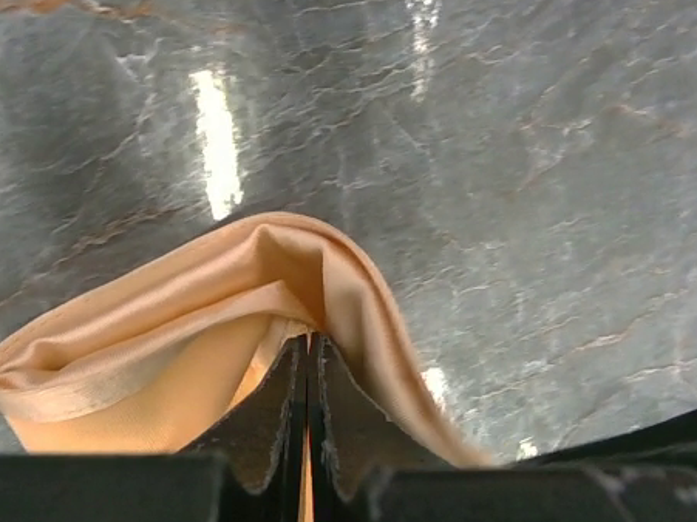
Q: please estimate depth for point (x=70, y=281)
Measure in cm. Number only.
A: 13.7
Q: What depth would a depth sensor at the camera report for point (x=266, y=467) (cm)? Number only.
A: 7.3
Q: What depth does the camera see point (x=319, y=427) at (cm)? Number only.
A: 9.0
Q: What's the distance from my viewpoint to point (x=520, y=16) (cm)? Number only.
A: 16.6
